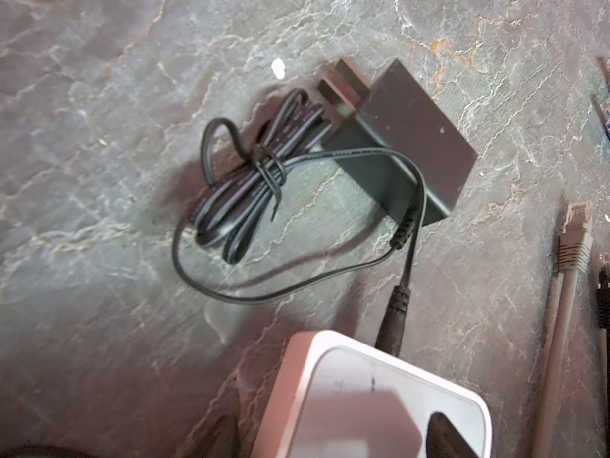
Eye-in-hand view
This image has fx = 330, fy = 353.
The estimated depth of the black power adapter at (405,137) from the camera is 11.6 centimeters.
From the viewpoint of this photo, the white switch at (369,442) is 8.7 centimeters away.
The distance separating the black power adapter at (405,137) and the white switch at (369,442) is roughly 9.0 centimeters.
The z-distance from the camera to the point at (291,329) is 11.2 centimeters.
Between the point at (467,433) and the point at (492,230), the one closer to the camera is the point at (467,433).
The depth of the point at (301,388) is 8.3 centimeters.
